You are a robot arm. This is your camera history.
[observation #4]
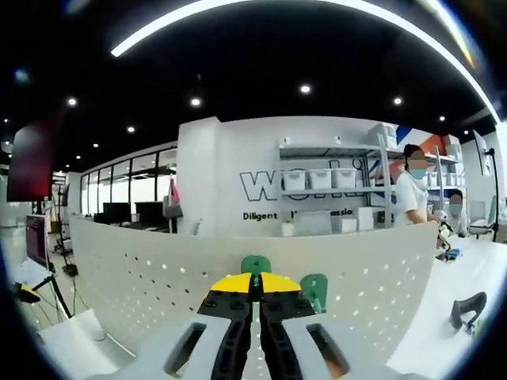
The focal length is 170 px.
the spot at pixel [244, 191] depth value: 2.6 meters.
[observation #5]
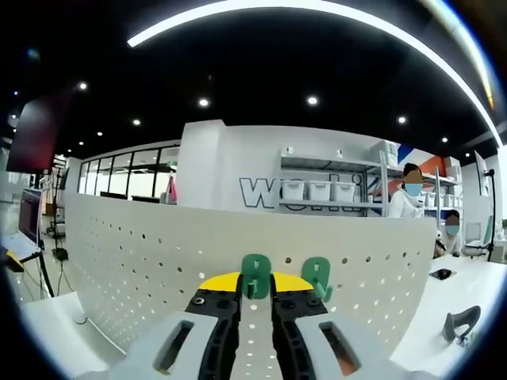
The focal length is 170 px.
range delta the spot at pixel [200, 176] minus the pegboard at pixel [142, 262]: 2.3 meters.
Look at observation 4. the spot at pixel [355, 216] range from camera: 2.0 meters.
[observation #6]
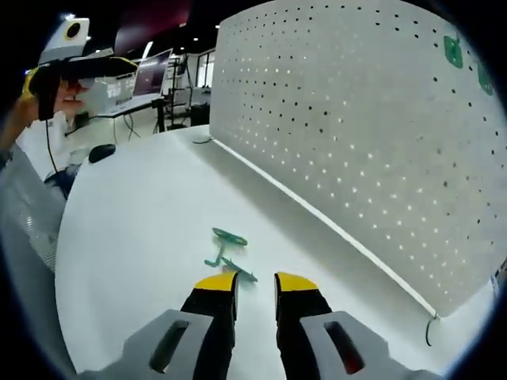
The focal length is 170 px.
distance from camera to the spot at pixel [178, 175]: 0.3 meters.
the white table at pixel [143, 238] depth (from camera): 0.2 meters.
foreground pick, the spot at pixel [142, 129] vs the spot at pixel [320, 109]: The spot at pixel [320, 109].
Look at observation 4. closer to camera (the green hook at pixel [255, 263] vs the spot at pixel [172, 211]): The green hook at pixel [255, 263].
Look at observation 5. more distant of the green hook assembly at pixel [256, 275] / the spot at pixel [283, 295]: The green hook assembly at pixel [256, 275].
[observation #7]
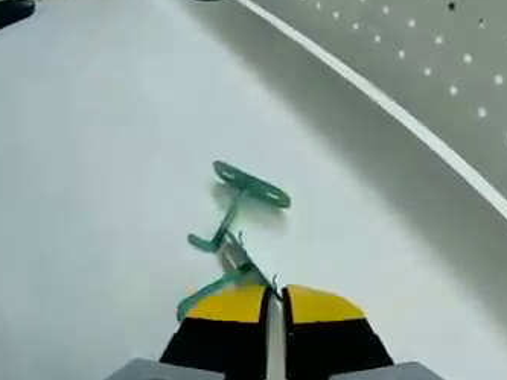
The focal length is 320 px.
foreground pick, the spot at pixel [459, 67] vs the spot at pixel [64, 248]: The spot at pixel [64, 248].
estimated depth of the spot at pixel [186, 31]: 0.3 meters.
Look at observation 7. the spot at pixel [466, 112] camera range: 0.2 meters.
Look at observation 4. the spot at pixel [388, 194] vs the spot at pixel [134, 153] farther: The spot at pixel [134, 153].
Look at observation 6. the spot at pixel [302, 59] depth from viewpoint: 0.2 meters.
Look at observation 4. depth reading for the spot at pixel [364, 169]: 2.3 meters.
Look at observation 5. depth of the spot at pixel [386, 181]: 1.7 meters.
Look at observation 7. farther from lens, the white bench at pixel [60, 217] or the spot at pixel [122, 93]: The spot at pixel [122, 93].
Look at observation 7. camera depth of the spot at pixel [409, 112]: 0.2 meters.
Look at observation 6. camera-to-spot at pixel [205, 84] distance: 4.5 meters.
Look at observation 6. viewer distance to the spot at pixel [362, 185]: 0.2 meters.
